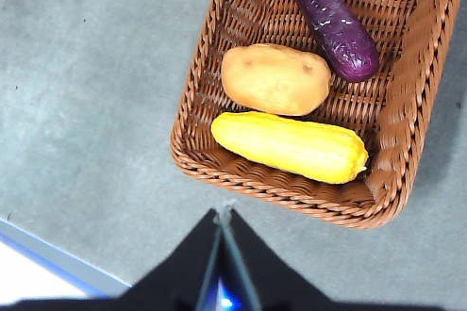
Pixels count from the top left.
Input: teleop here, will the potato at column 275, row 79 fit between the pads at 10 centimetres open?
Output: Yes
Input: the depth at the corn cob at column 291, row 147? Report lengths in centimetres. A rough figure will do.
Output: About 34 centimetres from the camera.
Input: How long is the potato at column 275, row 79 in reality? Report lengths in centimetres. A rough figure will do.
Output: close to 9 centimetres
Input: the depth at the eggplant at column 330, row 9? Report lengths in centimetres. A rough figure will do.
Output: 34 centimetres from the camera.
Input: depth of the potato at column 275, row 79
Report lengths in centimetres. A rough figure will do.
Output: I'd say 33 centimetres.
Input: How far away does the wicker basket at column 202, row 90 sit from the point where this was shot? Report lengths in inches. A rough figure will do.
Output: That's 15 inches.
